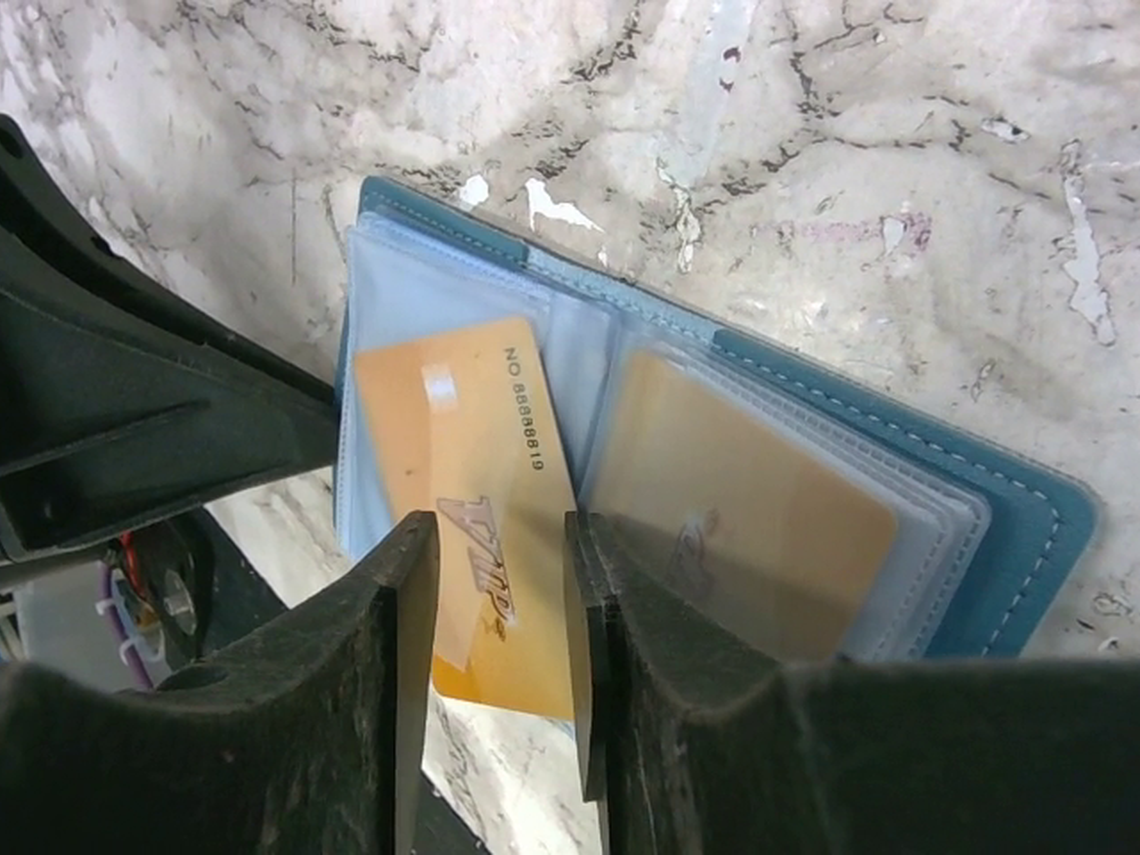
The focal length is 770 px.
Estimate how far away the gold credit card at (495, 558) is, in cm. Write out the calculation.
True size ≈ 8.3 cm
Edge pixels: (439, 334), (534, 714)
Size in the image = √((534 − 439)² + (714 − 334)²) = 392 px
Distance from the camera = focal length × true size / size in the image = 770 × 8.3 / 392 = 16.3 cm
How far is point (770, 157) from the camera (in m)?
0.12
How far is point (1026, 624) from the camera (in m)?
0.10
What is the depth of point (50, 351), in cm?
17.5
